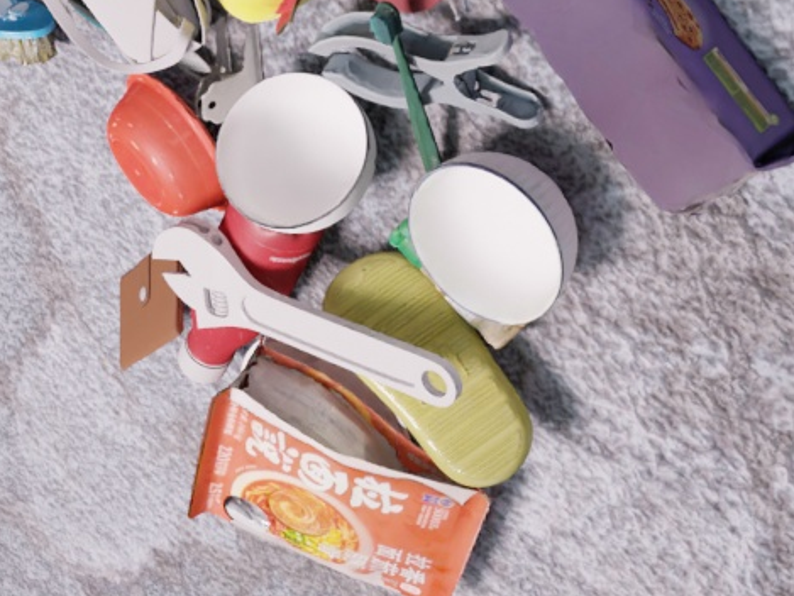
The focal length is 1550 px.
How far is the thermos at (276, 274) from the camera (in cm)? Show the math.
Edges: (252, 221), (202, 382)
True span parallel to the image plane ≈ 13.2 cm
Span in the image = √((252 - 202)² + (382 - 221)²) = 169 px
Depth = focal length · true span / span in the image = 1550 · 13.2 / 169 = 121.1 cm
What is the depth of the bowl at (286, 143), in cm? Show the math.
Edges: (215, 152), (376, 152)
True span parallel to the image plane ≈ 11.4 cm
Span in the image = 376 - 215 = 161 px
Depth = focal length · true span / span in the image = 1550 · 11.4 / 161 = 109.8 cm
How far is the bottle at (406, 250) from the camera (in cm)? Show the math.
Edges: (391, 233), (511, 341)
True span parallel to the image plane ≈ 11.3 cm
Span in the image = √((511 - 391)² + (341 - 233)²) = 161 px
Depth = focal length · true span / span in the image = 1550 · 11.3 / 161 = 108.8 cm
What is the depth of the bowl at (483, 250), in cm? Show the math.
Edges: (497, 152), (497, 324)
True span parallel to the image plane ≈ 11.4 cm
Span in the image = 324 - 152 = 172 px
Depth = focal length · true span / span in the image = 1550 · 11.4 / 172 = 102.7 cm
